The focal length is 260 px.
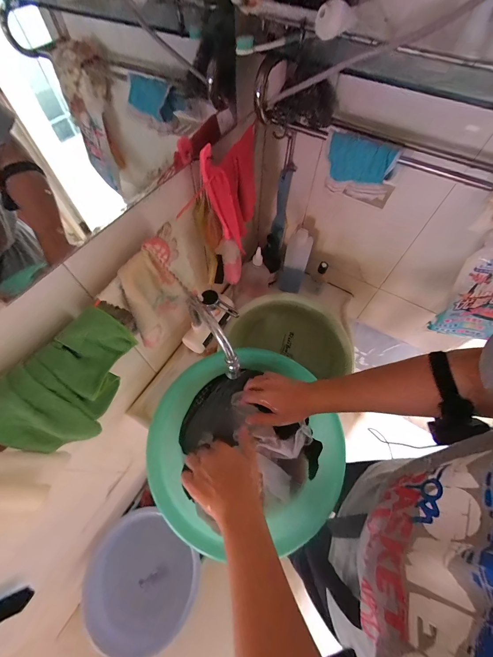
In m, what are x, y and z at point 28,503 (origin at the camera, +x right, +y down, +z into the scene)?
(-0.250, 0.200, 0.302)

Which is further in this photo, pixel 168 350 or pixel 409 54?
pixel 168 350

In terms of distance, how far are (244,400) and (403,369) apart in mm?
271

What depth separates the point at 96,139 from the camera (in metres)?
0.76

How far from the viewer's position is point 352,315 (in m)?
0.84

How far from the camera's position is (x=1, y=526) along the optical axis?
0.28 meters

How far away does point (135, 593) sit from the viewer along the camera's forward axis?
2.489 ft

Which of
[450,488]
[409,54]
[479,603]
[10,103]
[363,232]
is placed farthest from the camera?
[10,103]

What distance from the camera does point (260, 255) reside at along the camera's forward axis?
2.195ft

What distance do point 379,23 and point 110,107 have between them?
642 millimetres

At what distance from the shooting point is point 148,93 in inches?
20.79

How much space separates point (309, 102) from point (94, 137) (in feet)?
2.21

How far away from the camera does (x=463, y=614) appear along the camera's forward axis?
0.682 ft

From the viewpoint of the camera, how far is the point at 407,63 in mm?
316

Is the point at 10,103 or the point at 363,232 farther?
the point at 10,103

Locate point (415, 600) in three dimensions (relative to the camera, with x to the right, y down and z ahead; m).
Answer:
(0.158, 0.255, 0.247)

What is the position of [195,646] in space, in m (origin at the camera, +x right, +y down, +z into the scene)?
(-0.199, 1.254, 1.039)

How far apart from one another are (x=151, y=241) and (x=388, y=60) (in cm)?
36.2

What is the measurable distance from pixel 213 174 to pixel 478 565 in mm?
528

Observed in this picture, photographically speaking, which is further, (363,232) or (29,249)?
(29,249)

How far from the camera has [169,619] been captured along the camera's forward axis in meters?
0.75

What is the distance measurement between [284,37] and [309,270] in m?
0.50

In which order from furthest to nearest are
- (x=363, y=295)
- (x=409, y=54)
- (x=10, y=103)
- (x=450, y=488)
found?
(x=10, y=103) → (x=363, y=295) → (x=409, y=54) → (x=450, y=488)
